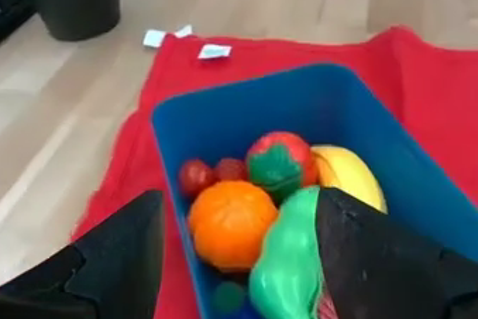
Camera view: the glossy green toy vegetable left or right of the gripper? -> Right, as far as I can tell.
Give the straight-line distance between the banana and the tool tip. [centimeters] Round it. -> The gap is 17 centimeters.
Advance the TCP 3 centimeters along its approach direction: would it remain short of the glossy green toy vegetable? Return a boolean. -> true
